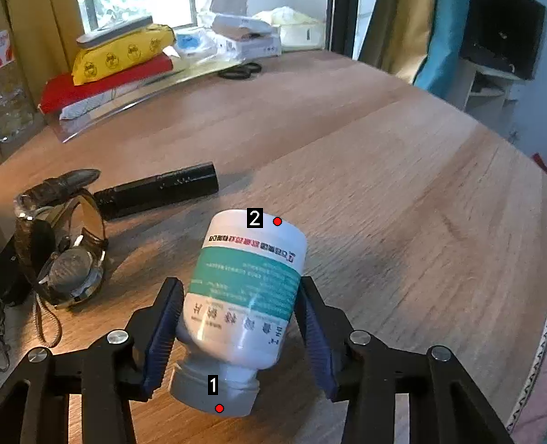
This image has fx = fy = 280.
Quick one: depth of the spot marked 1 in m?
0.084 m
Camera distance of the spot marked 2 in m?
0.106 m
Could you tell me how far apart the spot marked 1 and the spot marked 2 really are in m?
0.073 m
